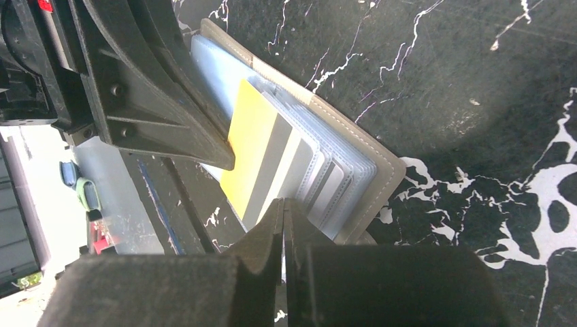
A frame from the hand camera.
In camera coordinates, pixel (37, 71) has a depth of 17.4 cm.
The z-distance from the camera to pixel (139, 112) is 17.9 cm.
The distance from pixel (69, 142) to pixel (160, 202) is 20.4 cm.
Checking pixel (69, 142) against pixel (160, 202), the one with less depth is pixel (69, 142).
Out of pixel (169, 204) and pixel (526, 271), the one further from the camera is pixel (169, 204).
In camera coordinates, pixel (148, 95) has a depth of 17.2 cm.
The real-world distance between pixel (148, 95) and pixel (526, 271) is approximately 19.5 cm.
